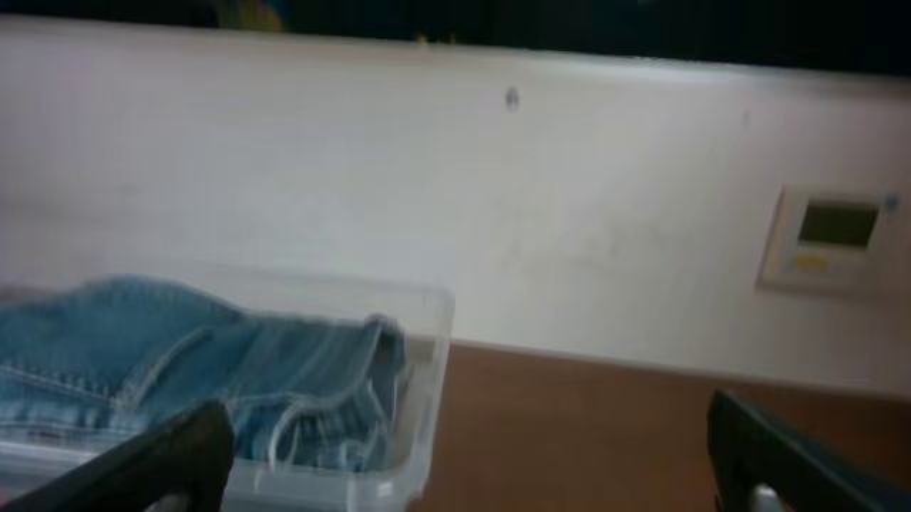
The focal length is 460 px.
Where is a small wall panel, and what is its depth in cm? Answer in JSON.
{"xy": [834, 233], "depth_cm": 56.2}
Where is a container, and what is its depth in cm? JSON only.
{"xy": [420, 413], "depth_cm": 27.0}
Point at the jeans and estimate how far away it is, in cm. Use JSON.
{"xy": [170, 354], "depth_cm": 28.9}
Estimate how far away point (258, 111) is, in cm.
61.7
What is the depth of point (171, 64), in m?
0.614
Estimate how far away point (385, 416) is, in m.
0.303
